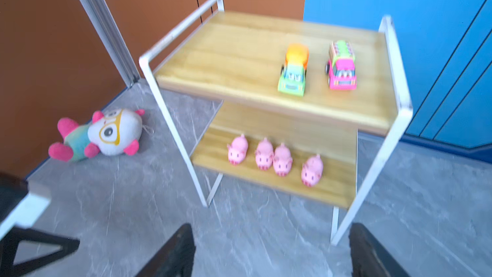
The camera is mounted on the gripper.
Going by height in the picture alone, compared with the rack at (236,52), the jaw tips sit lower.
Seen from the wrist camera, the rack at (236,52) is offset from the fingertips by 2.1 inches left.
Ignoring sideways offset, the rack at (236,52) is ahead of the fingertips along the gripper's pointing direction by 9.9 inches.
